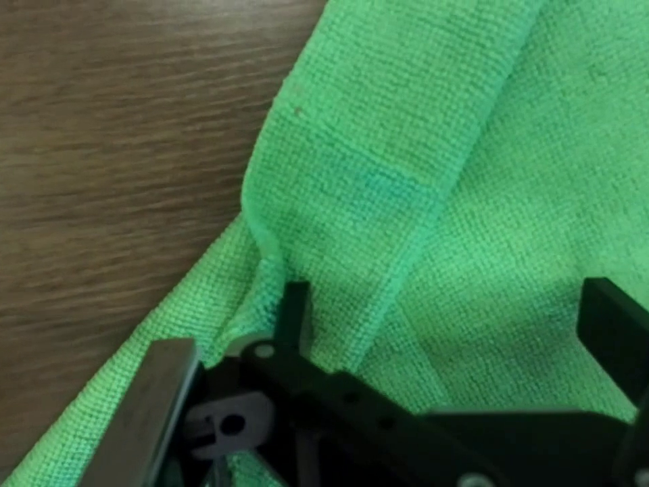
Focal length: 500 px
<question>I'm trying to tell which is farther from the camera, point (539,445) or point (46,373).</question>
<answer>point (46,373)</answer>
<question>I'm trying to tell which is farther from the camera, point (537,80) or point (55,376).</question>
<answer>point (55,376)</answer>
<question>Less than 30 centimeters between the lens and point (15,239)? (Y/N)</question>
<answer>Y</answer>
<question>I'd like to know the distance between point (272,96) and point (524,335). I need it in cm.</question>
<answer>approx. 11.2 centimeters</answer>
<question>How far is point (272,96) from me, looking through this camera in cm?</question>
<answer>approx. 15.7 centimeters</answer>
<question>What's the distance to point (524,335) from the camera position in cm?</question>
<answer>approx. 15.8 centimeters</answer>
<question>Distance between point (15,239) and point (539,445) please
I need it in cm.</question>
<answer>approx. 16.5 centimeters</answer>
